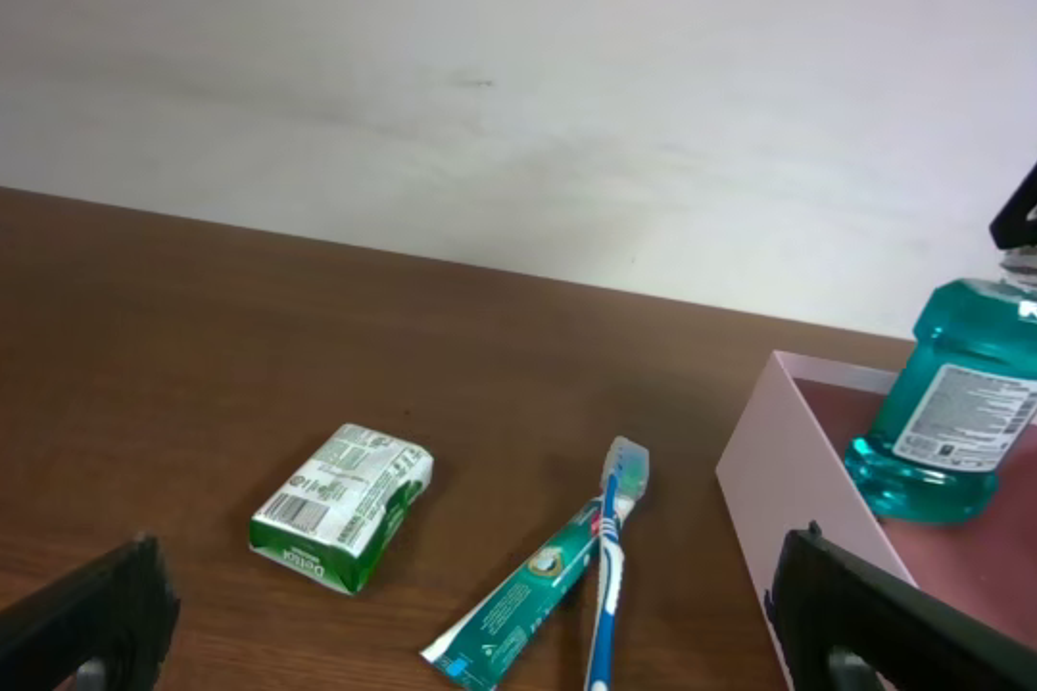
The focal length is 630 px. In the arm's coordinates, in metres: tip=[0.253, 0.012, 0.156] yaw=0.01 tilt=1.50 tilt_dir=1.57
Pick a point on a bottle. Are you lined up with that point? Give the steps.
Bottle: at (974, 411)
Where the gripper would land if lowered vertically: below the picture
Error right in the picture ≈ 0.264 m
Error up in the picture ≈ 0.186 m
Picture right, in the arm's axes = (cos(yaw), sin(yaw)) = (cos(0.01), sin(0.01)) = (1.000, 0.010)
Picture up, in the arm's axes = (-sin(yaw), cos(yaw)) = (-0.010, 1.000)
Move = error right × picture right + error up × picture up = 0.264 × (1.000, 0.010) + 0.186 × (-0.010, 1.000) = (0.262, 0.189) m
New position = tip + move = (0.253, 0.012) + (0.262, 0.189) = (0.515, 0.201) m
Distance to move = √(0.262² + 0.189²) = 0.323 m
Lined up (within 0.02 m)? 0.323 ≥ 0.02, so no
